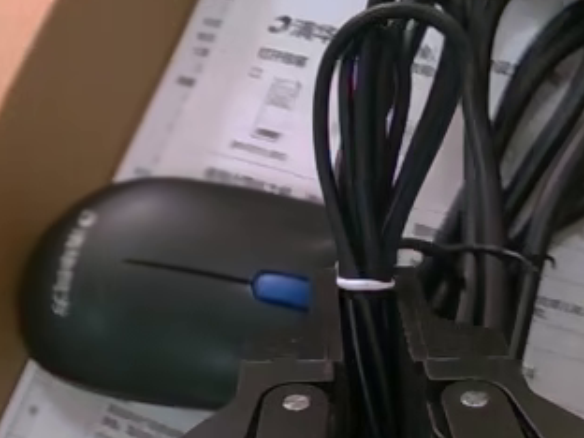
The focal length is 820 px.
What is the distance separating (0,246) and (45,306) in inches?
0.99

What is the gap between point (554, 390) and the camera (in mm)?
221

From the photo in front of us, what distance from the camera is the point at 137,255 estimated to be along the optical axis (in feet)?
0.757

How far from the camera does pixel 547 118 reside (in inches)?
9.37

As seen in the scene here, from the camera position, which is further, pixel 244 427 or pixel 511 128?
pixel 511 128

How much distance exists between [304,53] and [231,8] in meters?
0.034

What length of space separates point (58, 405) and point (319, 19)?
15.7 centimetres

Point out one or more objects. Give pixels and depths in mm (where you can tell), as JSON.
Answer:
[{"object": "mouse", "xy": [173, 291], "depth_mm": 223}, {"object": "cable", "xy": [478, 143]}]

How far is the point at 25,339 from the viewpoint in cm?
24.8

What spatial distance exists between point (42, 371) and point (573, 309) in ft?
0.545

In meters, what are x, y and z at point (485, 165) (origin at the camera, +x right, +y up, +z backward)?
(0.046, 0.012, -0.194)

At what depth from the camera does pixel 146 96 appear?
289 millimetres

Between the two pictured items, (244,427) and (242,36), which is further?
(242,36)

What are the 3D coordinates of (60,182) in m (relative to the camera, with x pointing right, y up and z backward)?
(-0.073, 0.011, -0.262)

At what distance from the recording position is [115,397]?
0.240 metres

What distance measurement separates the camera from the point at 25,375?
0.263 meters

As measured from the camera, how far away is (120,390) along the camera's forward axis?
23.2 centimetres

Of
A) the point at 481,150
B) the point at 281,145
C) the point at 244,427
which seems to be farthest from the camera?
the point at 281,145
